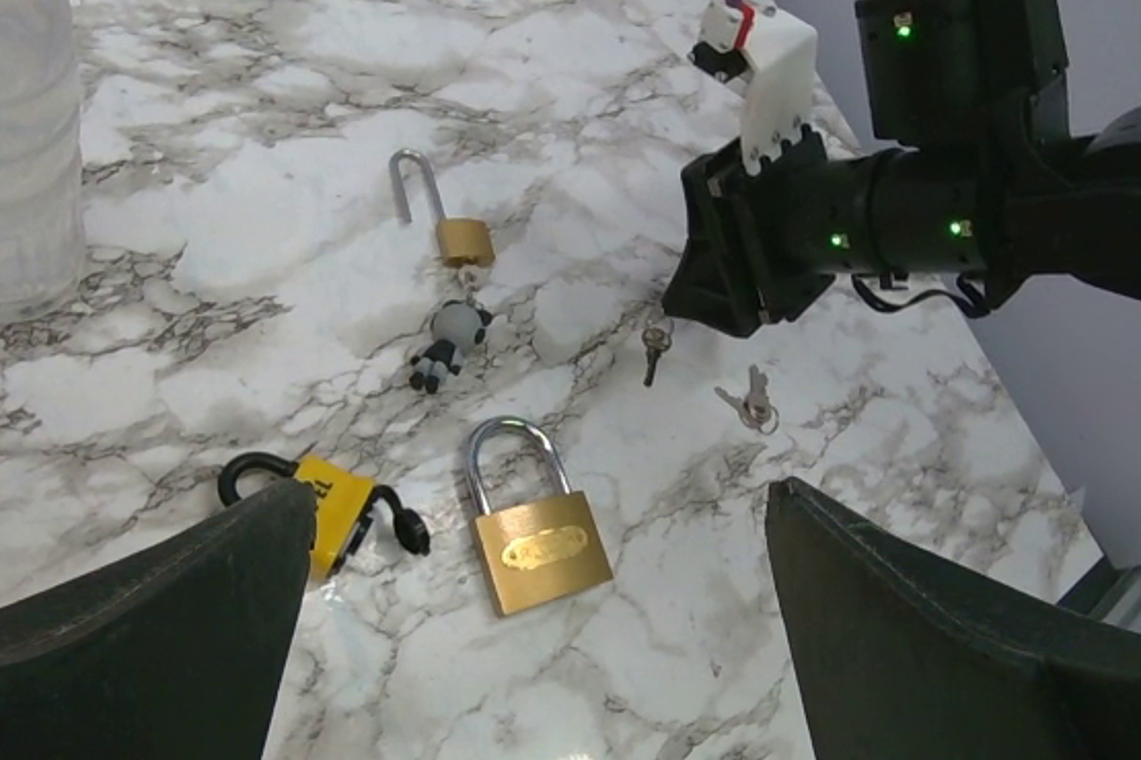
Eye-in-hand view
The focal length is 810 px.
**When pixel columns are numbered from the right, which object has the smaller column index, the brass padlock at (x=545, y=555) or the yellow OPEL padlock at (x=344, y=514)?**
the brass padlock

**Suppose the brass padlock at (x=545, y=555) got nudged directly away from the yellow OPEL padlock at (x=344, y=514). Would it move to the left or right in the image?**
right

